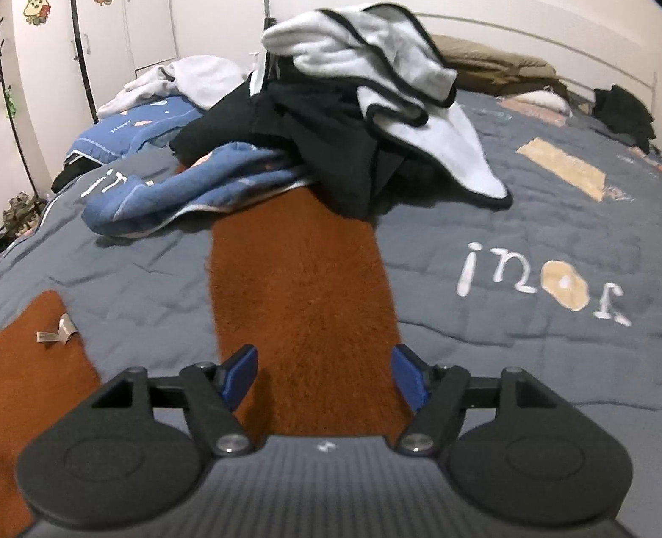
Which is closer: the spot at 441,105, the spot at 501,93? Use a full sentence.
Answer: Between the spot at 441,105 and the spot at 501,93, the one more in the foreground is the spot at 441,105.
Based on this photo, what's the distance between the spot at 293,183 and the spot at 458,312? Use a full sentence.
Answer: The distance separating the spot at 293,183 and the spot at 458,312 is roughly 22.4 centimetres.
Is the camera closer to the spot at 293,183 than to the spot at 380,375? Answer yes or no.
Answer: No.
